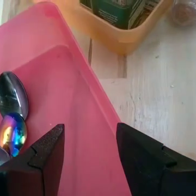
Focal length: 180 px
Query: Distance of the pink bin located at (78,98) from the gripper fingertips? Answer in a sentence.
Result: The Euclidean distance from the gripper fingertips to the pink bin located at (78,98) is 11.0 centimeters.
